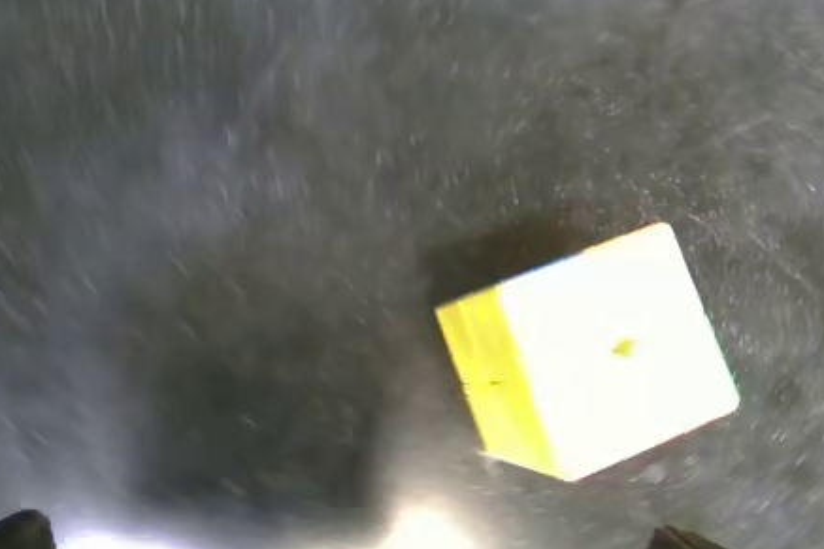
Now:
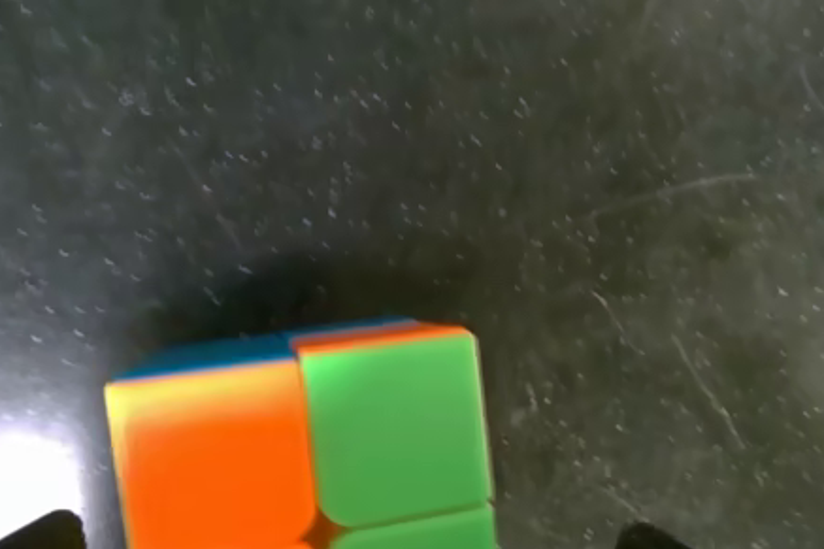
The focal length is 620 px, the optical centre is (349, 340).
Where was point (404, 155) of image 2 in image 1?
[549, 154]
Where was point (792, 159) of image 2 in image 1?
[792, 101]
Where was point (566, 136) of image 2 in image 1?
[644, 120]
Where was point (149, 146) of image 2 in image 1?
[395, 183]
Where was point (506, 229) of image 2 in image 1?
[624, 186]
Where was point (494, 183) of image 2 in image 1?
[609, 159]
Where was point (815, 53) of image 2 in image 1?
[785, 31]
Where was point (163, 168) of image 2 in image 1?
[406, 195]
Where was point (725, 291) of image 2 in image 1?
[774, 195]
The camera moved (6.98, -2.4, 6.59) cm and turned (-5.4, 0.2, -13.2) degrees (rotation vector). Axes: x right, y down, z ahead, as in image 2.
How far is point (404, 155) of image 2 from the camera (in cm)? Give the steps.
In image 1: (549, 154)
Lens distortion: small
With the camera's turn undone = (549, 154) rotated by (5.4, -0.2, 13.2) degrees = (598, 142)
Disparity in x = 598 - 404 = 194 px
Pixels from centre = 598 - 349 = 249 px
Depth = (focal length * move right - pixels from centre * move ahead) / disparity = (620 * 6.98 - 249 * 6.59) / 194 = (4327.6 - 1640.91) / 194 = 2686.69 / 194 = 13.8 cm
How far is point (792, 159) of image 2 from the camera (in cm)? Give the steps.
In image 1: (792, 101)
Lens distortion: small
With the camera's turn undone = (792, 101) rotated by (5.4, -0.2, 13.2) degrees = (855, 145)
Disparity in x = 855 - 792 = 63 px
Pixels from centre = 855 - 349 = 506 px
Depth = (focal length * move right - pixels from centre * move ahead) / disparity = (620 * 6.98 - 506 * 6.59) / 63 = (4327.6 - 3334.54) / 63 = 993.06 / 63 = 15.8 cm
